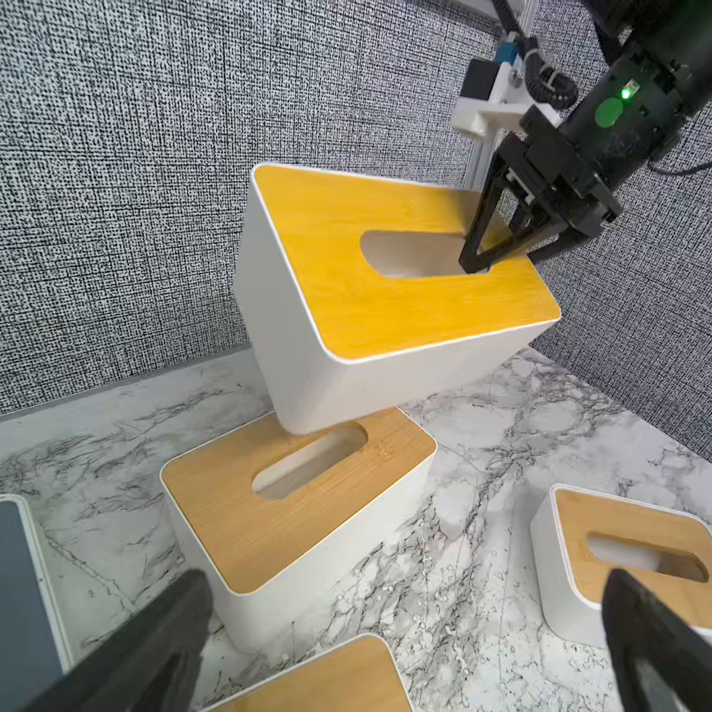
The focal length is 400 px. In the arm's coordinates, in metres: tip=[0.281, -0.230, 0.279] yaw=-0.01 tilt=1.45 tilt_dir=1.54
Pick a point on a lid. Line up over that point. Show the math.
Lid: at (256, 532)
Going straight down, the gripper lands: below the picture
Error right in the picture ≈ -0.067 m
Error up in the picture ≈ 0.117 m
Picture right, in the arm's axes = (cos(yaw), sin(yaw)) = (cos(-0.01), sin(-0.01)) = (1.000, -0.010)
Picture up, in the arm's axes = (-sin(yaw), cos(yaw)) = (0.010, 1.000)
Move = error right · picture right + error up · picture up = -0.067 · (1.000, -0.010) + 0.117 · (0.010, 1.000) = (-0.066, 0.118) m
Target = tip + move = (0.281, -0.230) + (-0.066, 0.118) = (0.215, -0.112) m
Distance to move = √((-0.066)² + 0.118²) = 0.135 m
Lined up already (within 0.02 m)? 0.135 ≥ 0.02, so no
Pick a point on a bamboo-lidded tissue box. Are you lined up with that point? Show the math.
Bamboo-lidded tissue box: at (371, 322)
Going straight down, the gripper lands: below the picture
Error right in the picture ≈ -0.013 m
Error up in the picture ≈ 0.132 m
Picture right, in the arm's axes = (cos(yaw), sin(yaw)) = (cos(-0.01), sin(-0.01)) = (1.000, -0.010)
Picture up, in the arm's axes = (-sin(yaw), cos(yaw)) = (0.010, 1.000)
Move = error right · picture right + error up · picture up = -0.013 · (1.000, -0.010) + 0.132 · (0.010, 1.000) = (-0.012, 0.132) m
Target = tip + move = (0.281, -0.230) + (-0.012, 0.132) = (0.269, -0.098) m
Distance to move = √((-0.012)² + 0.132²) = 0.133 m
Lined up (within 0.02 m)? 0.133 ≥ 0.02, so no
